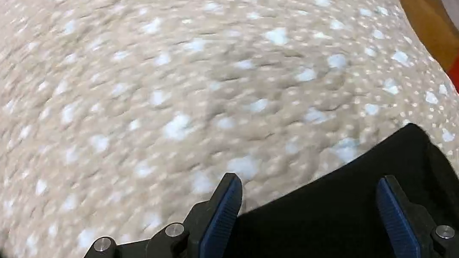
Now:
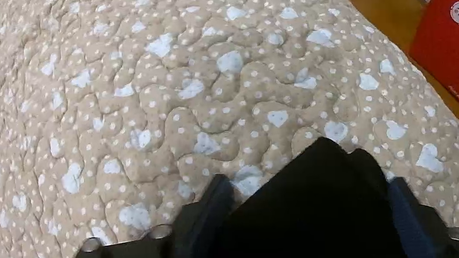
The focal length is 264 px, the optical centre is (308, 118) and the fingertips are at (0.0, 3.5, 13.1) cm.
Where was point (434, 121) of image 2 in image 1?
out of view
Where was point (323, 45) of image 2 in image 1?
[403, 64]
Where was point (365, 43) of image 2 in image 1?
[429, 69]
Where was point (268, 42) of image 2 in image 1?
[365, 53]
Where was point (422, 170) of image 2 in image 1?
out of view
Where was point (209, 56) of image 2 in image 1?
[321, 54]
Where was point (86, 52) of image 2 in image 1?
[199, 24]
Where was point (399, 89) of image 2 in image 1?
[450, 107]
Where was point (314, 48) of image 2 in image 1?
[397, 65]
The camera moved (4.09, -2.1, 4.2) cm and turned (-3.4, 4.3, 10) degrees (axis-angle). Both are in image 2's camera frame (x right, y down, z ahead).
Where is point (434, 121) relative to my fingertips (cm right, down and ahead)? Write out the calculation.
Match in image 1: out of view, so can't triangulate
Depth by eye ≈ 15.4 cm
Right of the camera ≈ 8.0 cm
Down from the camera ≈ 0.2 cm
Offset = (right, down, depth) − fingertips = (8.0, 0.2, 15.4) − (0.0, 3.5, 13.1) = (8.0, -3.3, 2.3) cm
Between the fingers? no
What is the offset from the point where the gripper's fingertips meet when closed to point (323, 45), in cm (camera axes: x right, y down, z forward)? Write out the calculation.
Match in image 1: (403, 64)
Lens distortion: too large to triangulate
Depth by eye ≈ 15.6 cm
Right of the camera = (x − centre x) × depth ÷ focal length = (323 − 308) × 15.6 ÷ 264 = 0.9 cm
Down from the camera = (y − centre y) × depth ÷ focal length = (45 − 118) × 15.6 ÷ 264 = -4.3 cm
Offset = (right, down, depth) − fingertips = (0.9, -4.3, 15.6) − (0.0, 3.5, 13.1) = (0.9, -7.8, 2.5) cm
Between the fingers? no
